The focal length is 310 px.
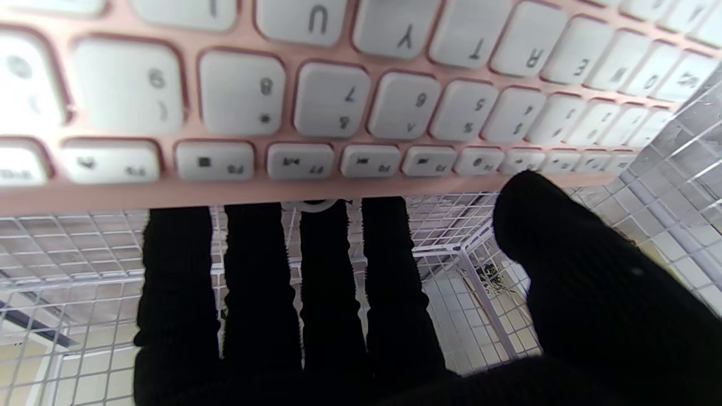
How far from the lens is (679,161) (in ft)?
0.974

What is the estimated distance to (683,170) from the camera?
0.314m

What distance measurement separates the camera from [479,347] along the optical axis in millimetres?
361

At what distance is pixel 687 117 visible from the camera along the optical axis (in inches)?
9.16

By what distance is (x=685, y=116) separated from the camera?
232 mm

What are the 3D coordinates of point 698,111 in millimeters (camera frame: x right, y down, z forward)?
(268, -72, 231)

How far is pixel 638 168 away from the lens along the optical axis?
290 mm

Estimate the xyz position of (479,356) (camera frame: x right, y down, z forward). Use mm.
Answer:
(151, 173, 354)

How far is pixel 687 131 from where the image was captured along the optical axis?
0.250 meters

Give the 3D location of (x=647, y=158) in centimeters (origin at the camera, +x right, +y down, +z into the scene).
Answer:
(27.2, -4.3, 27.6)

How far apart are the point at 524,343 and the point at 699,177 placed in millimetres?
272

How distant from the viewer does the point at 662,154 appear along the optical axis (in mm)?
275

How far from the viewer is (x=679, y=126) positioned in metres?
0.241
